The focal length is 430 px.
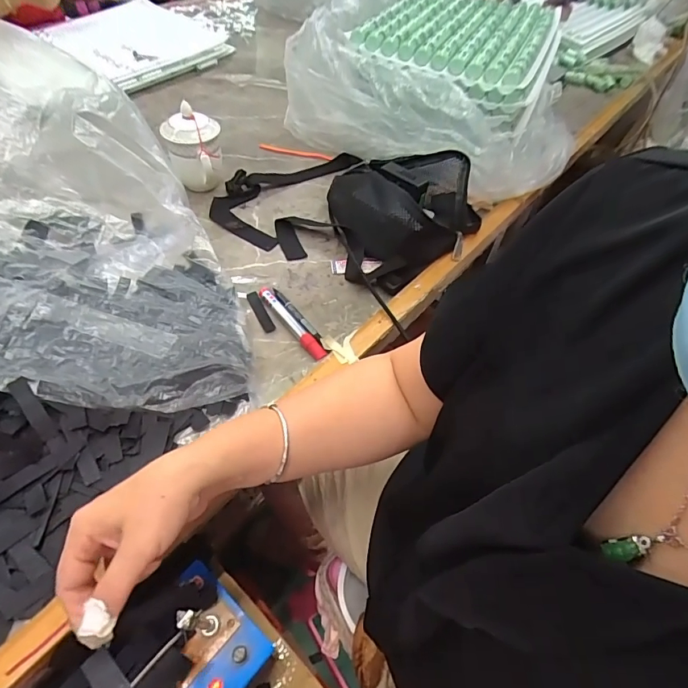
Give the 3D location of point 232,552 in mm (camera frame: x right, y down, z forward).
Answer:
(-251, 471, 974)

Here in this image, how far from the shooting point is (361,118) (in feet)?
2.338

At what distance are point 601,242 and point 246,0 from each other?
150.7 cm

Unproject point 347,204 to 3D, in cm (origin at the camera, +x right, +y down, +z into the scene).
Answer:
(0.5, -21.8, 67.6)

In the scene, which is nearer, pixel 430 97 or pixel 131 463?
pixel 131 463

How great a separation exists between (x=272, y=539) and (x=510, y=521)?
2.915 feet

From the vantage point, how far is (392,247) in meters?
0.633

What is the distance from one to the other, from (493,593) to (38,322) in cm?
52.1

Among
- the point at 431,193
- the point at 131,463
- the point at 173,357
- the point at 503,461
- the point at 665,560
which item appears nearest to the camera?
the point at 665,560

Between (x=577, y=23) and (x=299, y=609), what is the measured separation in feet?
5.471

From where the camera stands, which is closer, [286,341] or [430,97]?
[286,341]

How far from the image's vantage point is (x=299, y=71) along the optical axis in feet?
2.433

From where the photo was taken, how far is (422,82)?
2.180 ft

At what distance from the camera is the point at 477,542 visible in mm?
251

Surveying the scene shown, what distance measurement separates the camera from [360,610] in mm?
554

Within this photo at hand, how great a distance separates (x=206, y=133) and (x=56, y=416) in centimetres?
47.5

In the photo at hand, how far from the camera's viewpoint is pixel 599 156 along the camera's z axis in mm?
1444

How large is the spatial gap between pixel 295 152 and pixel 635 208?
724 mm

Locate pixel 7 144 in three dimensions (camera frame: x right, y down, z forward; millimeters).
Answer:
(-477, -282, 610)

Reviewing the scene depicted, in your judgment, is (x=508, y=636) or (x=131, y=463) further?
(x=131, y=463)

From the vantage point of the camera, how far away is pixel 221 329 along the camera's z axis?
1.675ft

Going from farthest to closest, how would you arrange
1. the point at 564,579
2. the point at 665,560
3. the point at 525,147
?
the point at 525,147 → the point at 564,579 → the point at 665,560

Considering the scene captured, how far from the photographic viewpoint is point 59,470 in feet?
1.320
